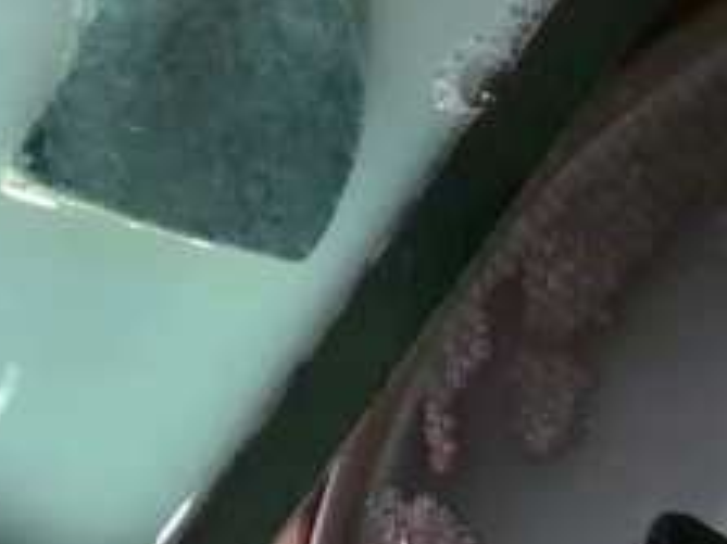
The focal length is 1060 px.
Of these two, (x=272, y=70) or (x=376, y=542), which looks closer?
(x=272, y=70)

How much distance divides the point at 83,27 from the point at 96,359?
0.079m

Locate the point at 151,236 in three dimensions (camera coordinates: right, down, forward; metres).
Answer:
(-0.048, -0.008, 0.235)

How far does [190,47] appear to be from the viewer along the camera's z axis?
0.201 m

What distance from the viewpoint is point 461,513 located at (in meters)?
0.260

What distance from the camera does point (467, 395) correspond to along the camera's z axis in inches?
9.97

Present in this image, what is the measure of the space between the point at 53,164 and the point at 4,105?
3.0 centimetres

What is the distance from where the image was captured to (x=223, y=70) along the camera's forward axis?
0.203 meters

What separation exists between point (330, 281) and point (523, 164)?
2.01 inches

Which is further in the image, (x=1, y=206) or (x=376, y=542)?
(x=376, y=542)

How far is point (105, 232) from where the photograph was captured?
0.232m

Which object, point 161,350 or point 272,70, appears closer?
point 272,70

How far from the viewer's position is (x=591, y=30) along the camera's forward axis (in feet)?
0.745

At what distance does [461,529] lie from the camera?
0.261 m

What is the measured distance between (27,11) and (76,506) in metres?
0.115

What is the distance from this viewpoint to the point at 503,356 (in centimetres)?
25.3

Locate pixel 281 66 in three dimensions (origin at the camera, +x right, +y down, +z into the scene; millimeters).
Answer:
(-16, -40, 206)

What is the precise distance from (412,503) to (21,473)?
0.302 feet

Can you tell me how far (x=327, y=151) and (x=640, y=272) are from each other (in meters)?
0.085

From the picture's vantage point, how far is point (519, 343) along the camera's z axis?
0.252 m

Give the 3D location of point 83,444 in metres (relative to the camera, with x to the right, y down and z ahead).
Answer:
(-0.066, 0.040, 0.244)
